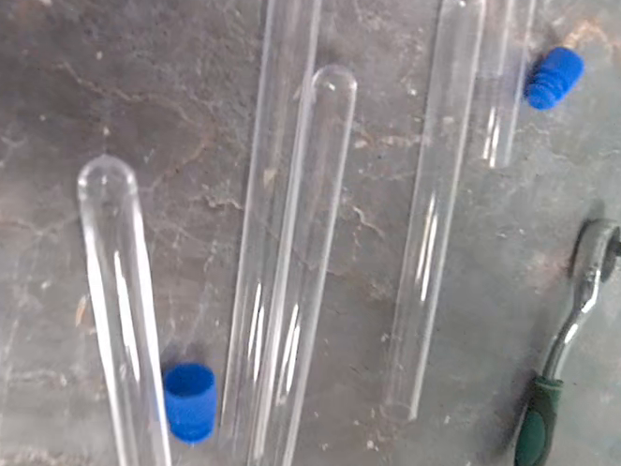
- depth offset the spot at [608, 431] relative to the spot at [471, 412]: 21 centimeters
- front-most of the spot at [249, 193], the spot at [131, 16]: The spot at [131, 16]
- the spot at [167, 357] observed depth: 17 centimeters
- the spot at [235, 213] z-depth: 18 centimeters
- depth to the spot at [138, 459]: 17 centimeters
